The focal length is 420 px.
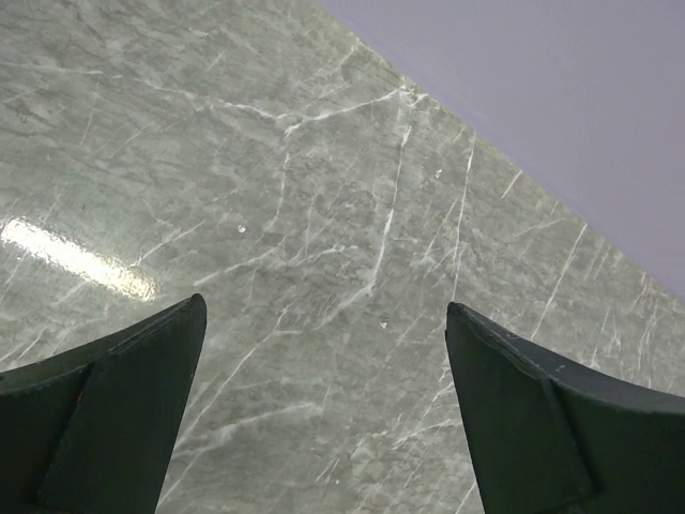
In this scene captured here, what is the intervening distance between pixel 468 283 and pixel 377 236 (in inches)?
5.38

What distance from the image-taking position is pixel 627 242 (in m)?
0.647

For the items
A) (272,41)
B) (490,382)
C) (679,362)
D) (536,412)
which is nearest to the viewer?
(536,412)

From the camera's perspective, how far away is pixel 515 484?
3.54 inches

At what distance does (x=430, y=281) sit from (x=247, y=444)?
0.848ft

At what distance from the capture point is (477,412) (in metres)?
0.115

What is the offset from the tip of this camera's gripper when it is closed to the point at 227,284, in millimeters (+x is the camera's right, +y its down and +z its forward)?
(-96, 4, 227)

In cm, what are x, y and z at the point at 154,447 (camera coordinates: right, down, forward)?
(-5.0, 5.0, 11.1)

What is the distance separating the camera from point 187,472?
1.117 feet

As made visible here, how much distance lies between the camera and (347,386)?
416 mm

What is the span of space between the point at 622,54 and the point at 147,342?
0.485 meters

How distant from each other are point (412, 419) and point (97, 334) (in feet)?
1.026

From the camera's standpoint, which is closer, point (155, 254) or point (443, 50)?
point (155, 254)

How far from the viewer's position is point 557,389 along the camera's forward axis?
75mm

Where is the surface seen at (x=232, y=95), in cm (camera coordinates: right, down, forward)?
(-10.5, -15.9, 40.4)

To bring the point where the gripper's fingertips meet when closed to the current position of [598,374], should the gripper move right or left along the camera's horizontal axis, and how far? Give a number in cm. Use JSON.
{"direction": "right", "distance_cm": 5.8}

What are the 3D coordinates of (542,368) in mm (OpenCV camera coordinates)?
(42, 23, 87)

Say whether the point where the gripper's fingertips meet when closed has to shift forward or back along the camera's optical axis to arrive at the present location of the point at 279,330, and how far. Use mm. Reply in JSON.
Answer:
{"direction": "forward", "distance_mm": 243}

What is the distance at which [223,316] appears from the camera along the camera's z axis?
1.218 feet

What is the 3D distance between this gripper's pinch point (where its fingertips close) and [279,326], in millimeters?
253

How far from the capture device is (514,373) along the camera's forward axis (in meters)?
0.090

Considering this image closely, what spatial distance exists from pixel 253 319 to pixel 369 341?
4.94 inches

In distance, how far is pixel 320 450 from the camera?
0.394 metres

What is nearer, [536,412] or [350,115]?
[536,412]

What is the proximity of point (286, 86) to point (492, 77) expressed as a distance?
23.6 cm

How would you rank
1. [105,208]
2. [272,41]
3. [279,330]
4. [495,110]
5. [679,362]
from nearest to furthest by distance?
[105,208] → [279,330] → [272,41] → [495,110] → [679,362]
